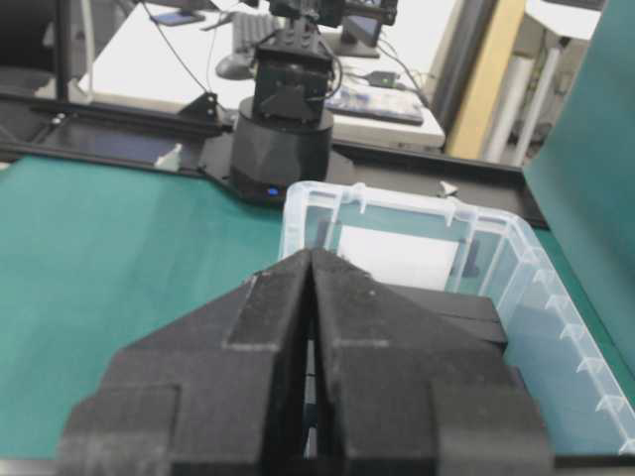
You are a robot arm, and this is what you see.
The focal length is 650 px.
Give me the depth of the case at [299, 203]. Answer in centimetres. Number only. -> 48.2
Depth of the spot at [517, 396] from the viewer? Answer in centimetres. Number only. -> 8.2
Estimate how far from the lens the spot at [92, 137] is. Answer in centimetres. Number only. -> 82.8
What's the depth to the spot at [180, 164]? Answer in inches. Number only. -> 31.4
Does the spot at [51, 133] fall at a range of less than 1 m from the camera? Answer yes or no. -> Yes.
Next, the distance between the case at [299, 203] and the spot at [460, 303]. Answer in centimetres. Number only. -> 14.0
